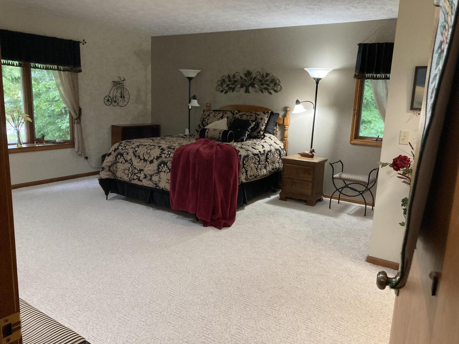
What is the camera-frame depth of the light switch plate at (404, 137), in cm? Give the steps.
Edge pixels: (404, 130), (404, 144)
Real size parallel to the image plane ~ 11.5 cm
Size in the image = 144 - 130 = 14 px
Focal length ~ 370 px
Distance from the camera = focal length * real size / size in the image = 370 * 11.5 / 14 = 303.9 cm
